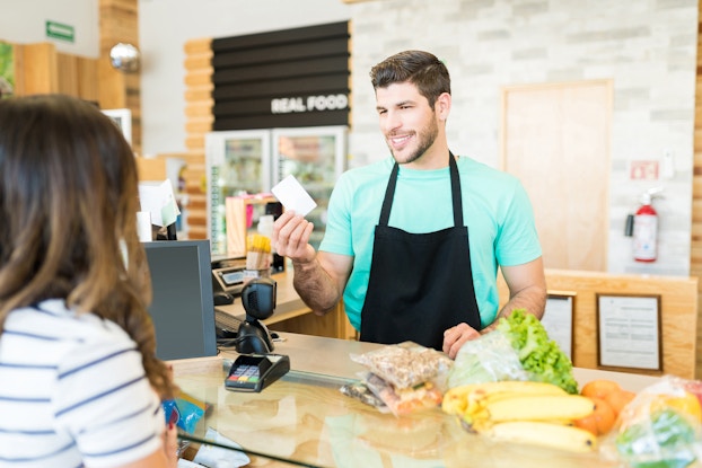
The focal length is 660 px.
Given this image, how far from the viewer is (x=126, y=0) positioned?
7.46 metres

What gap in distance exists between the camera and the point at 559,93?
486cm

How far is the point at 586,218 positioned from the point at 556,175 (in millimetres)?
378

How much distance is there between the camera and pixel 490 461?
109 cm

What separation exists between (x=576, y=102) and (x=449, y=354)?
3689 millimetres

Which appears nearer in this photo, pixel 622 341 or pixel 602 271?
pixel 622 341

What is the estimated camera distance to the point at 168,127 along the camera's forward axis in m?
7.40

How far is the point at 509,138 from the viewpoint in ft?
16.6

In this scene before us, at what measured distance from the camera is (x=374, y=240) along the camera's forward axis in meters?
2.29

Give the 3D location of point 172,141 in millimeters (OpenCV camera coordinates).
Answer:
(-1989, -1029, 7391)

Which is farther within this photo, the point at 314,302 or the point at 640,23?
the point at 640,23

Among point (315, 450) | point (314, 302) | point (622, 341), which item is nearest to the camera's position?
point (315, 450)

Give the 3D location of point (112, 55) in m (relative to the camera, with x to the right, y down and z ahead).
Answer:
(-2.45, -1.83, 6.82)

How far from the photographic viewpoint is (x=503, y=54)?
197 inches

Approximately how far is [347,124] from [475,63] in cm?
141

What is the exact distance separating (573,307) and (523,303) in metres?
2.13

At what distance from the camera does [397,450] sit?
3.82 ft

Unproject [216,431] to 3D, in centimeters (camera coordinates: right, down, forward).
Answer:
(-27, 40, 134)

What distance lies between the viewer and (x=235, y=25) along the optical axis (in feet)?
22.1

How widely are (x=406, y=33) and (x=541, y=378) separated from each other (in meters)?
4.53

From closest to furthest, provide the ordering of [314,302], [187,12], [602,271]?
[314,302], [602,271], [187,12]

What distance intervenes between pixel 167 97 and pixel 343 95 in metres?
2.38

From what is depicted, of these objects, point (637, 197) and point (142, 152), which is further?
point (142, 152)
